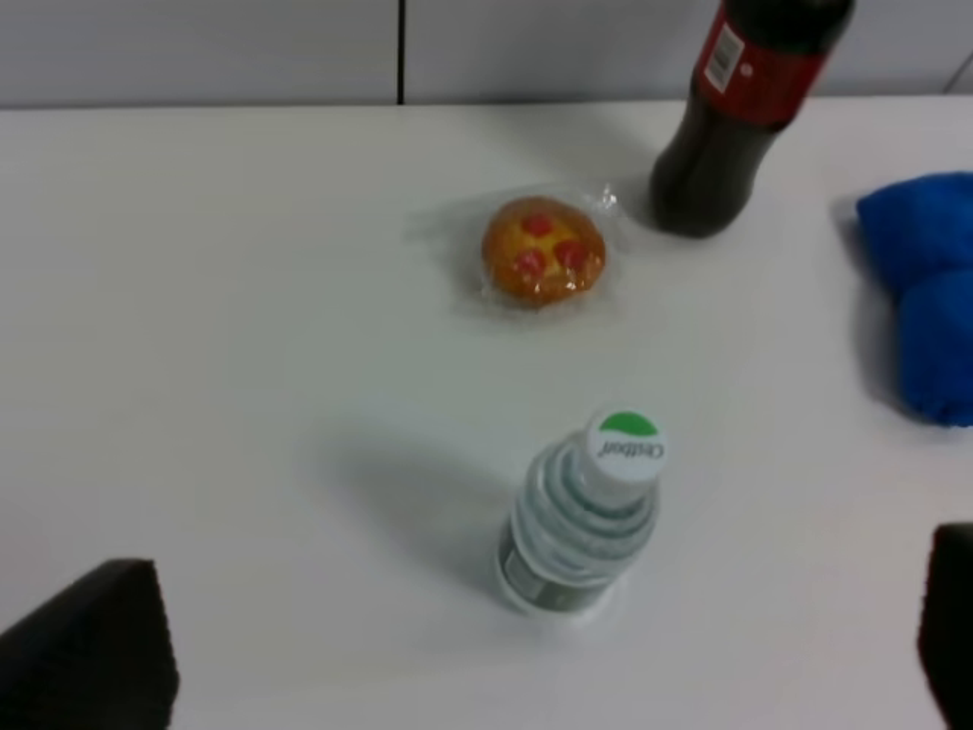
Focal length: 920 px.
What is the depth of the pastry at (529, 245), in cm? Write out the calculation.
Physical size ≈ 6.6 cm
Edge pixels: (489, 225), (597, 279)
Apparent size = sqrt((597 - 489)^2 + (279 - 225)^2) = 121 px
Depth = focal length * physical size / apparent size = 920 * 6.6 / 121 = 50.2 cm
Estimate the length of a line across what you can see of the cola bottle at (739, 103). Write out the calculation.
Physical size ≈ 5.5 cm
Edge pixels: (692, 77), (783, 128)
Apparent size = sqrt((783 - 692)^2 + (128 - 77)^2) = 104 px
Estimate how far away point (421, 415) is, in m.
0.49
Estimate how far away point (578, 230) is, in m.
0.51
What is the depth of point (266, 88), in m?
0.58
